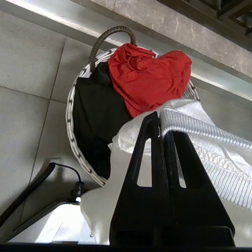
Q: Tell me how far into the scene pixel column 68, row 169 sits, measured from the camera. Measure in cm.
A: 82 centimetres
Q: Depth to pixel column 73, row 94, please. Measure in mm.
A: 520 millimetres
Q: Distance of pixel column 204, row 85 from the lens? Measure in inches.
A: 41 inches
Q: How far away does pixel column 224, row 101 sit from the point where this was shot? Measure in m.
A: 1.16 metres
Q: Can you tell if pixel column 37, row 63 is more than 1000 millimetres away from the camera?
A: No
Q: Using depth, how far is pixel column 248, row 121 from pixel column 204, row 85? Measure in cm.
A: 39 centimetres
